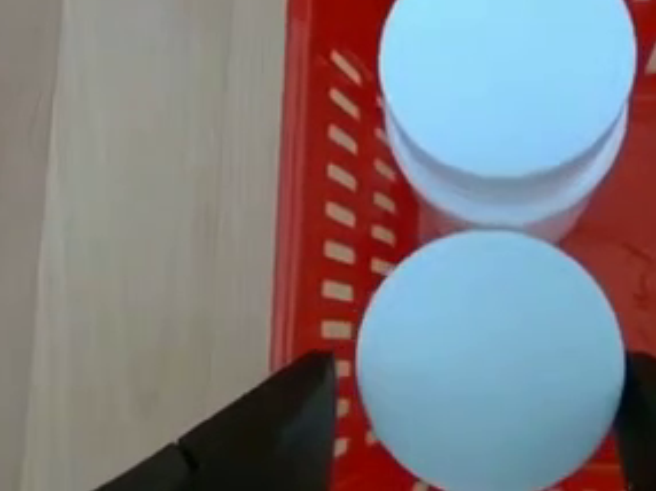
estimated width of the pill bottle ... 3.3 centimetres
